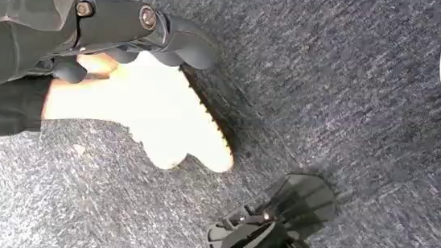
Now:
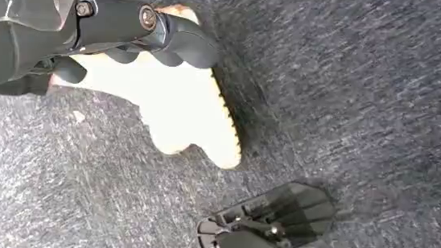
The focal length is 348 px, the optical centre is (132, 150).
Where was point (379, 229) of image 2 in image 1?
[381, 205]
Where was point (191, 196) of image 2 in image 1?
[196, 206]
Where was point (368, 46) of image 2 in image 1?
[330, 34]
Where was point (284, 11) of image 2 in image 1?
[248, 17]
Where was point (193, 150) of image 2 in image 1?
[190, 161]
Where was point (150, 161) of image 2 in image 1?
[152, 179]
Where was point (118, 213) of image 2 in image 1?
[131, 236]
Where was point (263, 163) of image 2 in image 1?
[257, 161]
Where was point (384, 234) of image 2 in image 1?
[387, 209]
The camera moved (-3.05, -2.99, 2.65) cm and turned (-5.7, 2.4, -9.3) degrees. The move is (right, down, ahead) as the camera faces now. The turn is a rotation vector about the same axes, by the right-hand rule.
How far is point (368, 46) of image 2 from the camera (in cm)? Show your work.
Same point in image 1: (330, 34)
Lens distortion: small
With the camera's turn undone = (330, 34) rotated by (5.7, -2.4, 9.3) degrees = (336, 31)
Disparity in x = 336 - 368 = -32 px
Pixels from centre = 336 - 132 = 204 px
Depth = (focal length * move right - pixels from centre * move ahead) / disparity = (348 * (-3.05) - 204 * 2.65) / (-32) = (-1061.4 - 540.6) / (-32) = -1602 / (-32) = 50.1 cm
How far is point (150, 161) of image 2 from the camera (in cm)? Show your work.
Same point in image 1: (152, 179)
Lens distortion: small
With the camera's turn undone = (152, 179) rotated by (5.7, -2.4, 9.3) degrees = (135, 146)
Disparity in x = 135 - 150 = -15 px
Pixels from centre = 135 - 132 = 3 px
Depth = (focal length * move right - pixels from centre * move ahead) / disparity = (348 * (-3.05) - 3 * 2.65) / (-15) = (-1061.4 - 7.95) / (-15) = -1069.35 / (-15) = 71.3 cm
